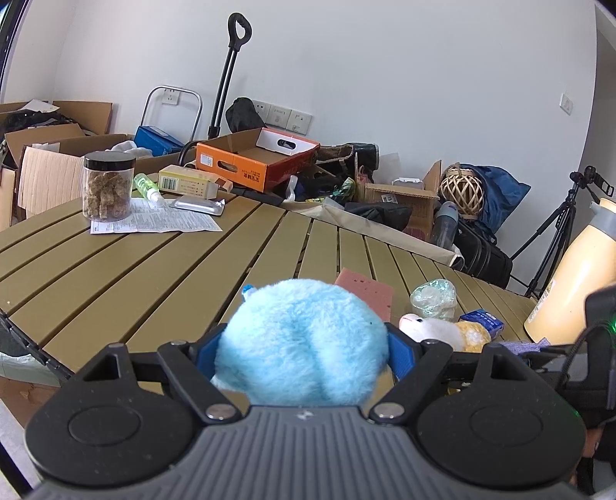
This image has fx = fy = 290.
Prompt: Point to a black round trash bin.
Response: I can't see the black round trash bin here.

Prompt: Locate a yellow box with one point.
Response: x=191, y=183

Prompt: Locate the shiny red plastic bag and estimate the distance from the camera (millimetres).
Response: I can't tell, because I don't see any shiny red plastic bag.

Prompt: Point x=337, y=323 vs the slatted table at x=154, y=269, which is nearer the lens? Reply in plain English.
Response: Point x=337, y=323 is nearer.

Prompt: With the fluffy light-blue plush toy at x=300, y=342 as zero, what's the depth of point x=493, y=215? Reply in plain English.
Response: Around 815 mm deeper.

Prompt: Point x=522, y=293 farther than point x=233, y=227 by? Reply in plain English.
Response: About 650 mm further away.

